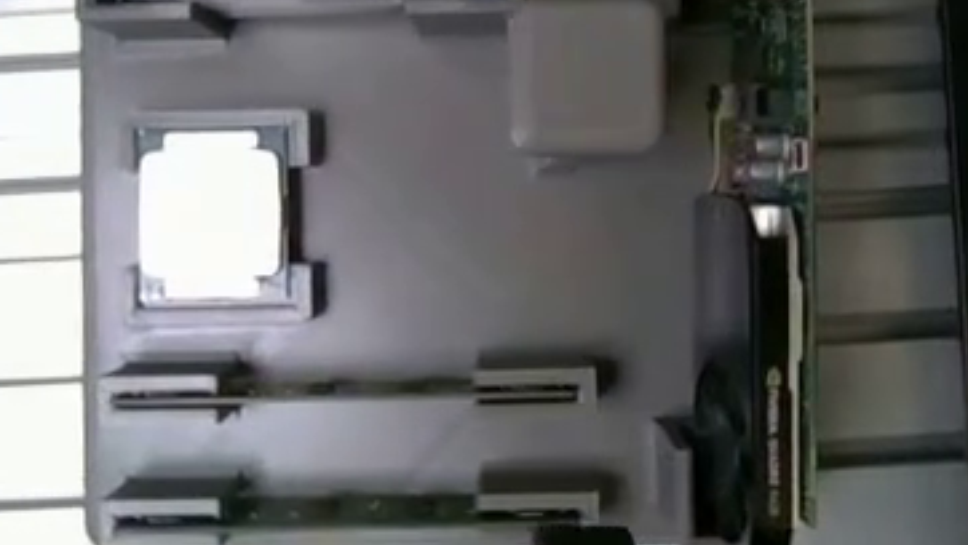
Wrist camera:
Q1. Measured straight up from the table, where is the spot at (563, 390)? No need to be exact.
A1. Its height is 3 cm.

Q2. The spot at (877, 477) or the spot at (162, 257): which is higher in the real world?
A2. It's the spot at (162, 257).

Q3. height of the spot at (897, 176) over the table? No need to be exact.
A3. It's 0 cm up.

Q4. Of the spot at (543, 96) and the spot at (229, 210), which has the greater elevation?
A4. It's the spot at (543, 96).

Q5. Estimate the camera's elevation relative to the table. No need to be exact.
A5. The camera is at 34 cm.

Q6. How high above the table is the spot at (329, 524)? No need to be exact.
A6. It's 3 cm up.

